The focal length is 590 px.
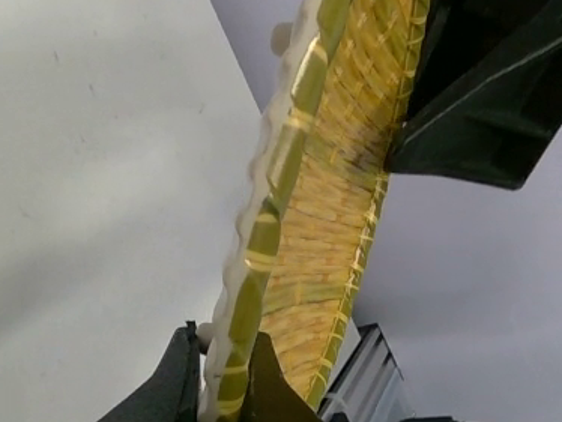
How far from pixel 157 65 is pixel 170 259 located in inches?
7.91

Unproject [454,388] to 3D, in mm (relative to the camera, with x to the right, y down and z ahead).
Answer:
(236, 241, 787)

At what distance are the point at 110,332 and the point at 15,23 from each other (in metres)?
0.242

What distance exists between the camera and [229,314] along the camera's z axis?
9.3 cm

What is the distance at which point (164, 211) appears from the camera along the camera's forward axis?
51.6 centimetres

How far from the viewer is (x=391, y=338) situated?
2.635 ft

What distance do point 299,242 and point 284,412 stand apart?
0.320 feet

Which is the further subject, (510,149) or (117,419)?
(510,149)

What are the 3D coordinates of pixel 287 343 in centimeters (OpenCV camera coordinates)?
(0.2, 4.4, 19.1)

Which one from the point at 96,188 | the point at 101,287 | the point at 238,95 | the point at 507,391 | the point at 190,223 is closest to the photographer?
the point at 101,287

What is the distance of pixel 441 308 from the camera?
2.498ft

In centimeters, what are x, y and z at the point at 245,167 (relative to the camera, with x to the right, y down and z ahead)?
(-3.9, -4.7, 65.8)

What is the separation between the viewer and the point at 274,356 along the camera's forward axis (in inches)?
4.71

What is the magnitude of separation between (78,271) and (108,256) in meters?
0.034

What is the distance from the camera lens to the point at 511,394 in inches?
29.80

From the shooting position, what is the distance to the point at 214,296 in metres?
0.533

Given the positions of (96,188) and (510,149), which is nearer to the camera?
(510,149)

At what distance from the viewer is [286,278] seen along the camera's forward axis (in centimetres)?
17.9

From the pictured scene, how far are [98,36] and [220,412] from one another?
19.40 inches

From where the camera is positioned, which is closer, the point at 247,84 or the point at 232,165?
the point at 232,165

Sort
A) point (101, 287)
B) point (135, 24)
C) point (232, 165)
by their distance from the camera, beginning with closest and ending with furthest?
point (101, 287) → point (135, 24) → point (232, 165)

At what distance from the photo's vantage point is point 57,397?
36.1cm

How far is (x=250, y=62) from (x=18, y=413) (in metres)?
0.546
